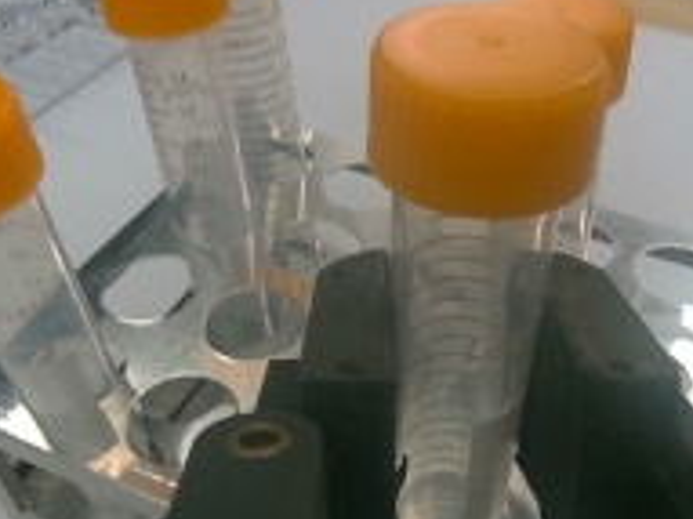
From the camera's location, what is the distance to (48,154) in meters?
0.321

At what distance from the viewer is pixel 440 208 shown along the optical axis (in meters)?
0.071

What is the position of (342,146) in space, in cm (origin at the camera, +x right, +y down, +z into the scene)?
(0.0, -2.6, 18.8)

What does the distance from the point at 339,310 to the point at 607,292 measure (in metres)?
0.032

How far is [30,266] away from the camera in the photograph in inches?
4.39

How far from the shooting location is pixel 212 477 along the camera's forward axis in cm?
6.7

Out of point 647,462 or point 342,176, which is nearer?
point 647,462

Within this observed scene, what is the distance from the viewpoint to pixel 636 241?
6.24 inches

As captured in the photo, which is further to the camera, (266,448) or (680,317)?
(680,317)

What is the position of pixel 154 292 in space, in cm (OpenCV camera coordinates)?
(-3.8, 0.7, 15.9)

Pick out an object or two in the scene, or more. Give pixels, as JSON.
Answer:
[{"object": "clear tube", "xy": [466, 382]}]

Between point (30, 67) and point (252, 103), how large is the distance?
0.226 metres

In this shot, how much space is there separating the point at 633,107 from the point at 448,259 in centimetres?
29.3

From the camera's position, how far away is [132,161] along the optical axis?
1.037ft

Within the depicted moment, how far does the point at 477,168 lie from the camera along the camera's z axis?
6.7 cm

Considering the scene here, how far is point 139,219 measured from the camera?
0.170 m

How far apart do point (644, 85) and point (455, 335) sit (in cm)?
30.8

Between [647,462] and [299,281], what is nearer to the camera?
[647,462]
